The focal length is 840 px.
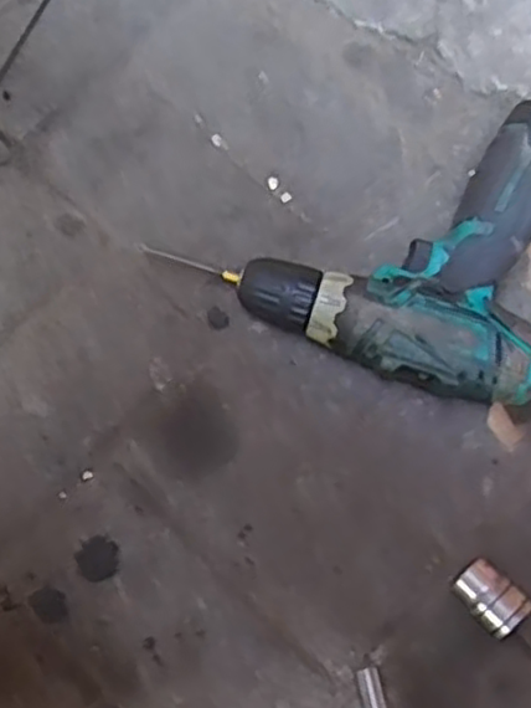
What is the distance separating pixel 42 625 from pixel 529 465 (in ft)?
1.027

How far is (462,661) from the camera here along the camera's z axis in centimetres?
50.0

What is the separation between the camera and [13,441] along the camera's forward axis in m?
0.522

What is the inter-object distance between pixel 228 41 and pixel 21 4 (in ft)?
0.507

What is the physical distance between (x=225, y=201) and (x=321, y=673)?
30.6 cm

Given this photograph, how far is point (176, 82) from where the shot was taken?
59.1 cm

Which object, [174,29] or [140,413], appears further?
[174,29]

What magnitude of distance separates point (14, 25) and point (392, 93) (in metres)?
0.277

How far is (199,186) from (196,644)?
295 mm

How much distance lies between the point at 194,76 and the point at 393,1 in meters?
0.151

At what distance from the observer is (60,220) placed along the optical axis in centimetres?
56.3

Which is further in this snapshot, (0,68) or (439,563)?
(0,68)

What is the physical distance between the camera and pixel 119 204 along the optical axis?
0.567 metres

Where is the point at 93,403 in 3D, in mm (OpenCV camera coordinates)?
(-110, 31, 531)

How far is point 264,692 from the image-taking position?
490mm

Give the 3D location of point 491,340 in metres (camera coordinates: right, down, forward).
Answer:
(0.132, -0.008, 0.495)

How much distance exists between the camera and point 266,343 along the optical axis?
54.5cm

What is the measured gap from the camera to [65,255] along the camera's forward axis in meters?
0.555

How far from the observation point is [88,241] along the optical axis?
0.557m

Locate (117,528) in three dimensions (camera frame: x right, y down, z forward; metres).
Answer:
(-0.091, 0.106, 0.509)

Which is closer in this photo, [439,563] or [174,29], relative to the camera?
[439,563]
